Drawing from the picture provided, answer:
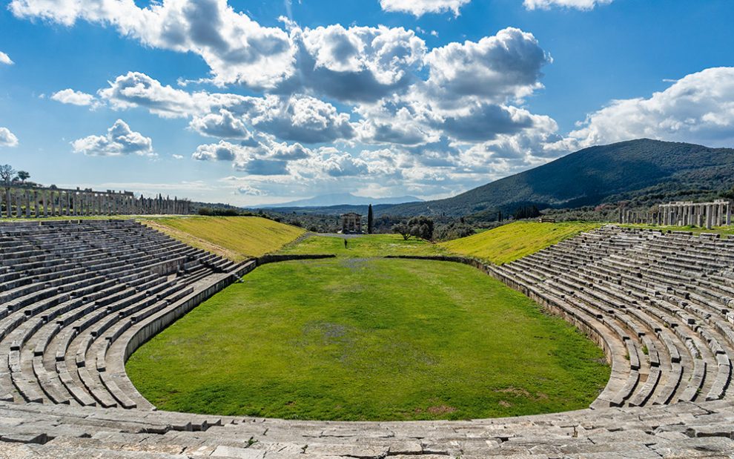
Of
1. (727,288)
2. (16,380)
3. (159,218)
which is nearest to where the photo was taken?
(16,380)

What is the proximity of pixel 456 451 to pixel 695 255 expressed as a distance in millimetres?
19748

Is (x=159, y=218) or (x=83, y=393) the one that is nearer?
(x=83, y=393)

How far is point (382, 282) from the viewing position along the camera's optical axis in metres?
28.3

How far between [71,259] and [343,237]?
51730 mm

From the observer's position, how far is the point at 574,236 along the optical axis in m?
32.8

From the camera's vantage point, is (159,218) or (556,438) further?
(159,218)

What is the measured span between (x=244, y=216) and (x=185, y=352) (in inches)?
2222

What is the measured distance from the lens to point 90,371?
10906 millimetres

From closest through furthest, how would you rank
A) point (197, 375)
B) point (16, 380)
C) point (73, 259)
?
point (16, 380) → point (197, 375) → point (73, 259)

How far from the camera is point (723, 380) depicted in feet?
31.6

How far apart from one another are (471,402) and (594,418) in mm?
2786

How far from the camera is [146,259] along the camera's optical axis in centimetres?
2333

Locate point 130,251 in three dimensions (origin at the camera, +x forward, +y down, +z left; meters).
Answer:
(23.36, 1.22, 13.39)

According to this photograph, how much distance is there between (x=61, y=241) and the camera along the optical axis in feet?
66.4

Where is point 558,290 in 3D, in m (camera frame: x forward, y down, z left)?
(22.50, 3.31, -10.43)

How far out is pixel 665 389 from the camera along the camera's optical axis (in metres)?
9.77

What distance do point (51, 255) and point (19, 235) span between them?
253 centimetres

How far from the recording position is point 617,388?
10711 mm

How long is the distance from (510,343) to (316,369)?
7.30m

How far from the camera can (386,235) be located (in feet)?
250

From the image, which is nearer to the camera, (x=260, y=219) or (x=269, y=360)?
(x=269, y=360)

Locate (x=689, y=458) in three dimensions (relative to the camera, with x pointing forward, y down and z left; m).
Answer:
(5.33, 2.95, -4.16)
